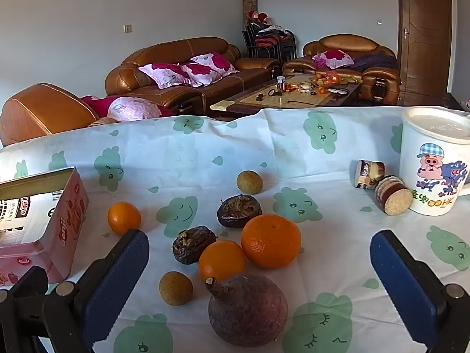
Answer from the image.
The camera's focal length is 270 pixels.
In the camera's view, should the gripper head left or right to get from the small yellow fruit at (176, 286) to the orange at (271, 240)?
right
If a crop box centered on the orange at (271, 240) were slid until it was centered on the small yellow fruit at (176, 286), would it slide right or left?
left
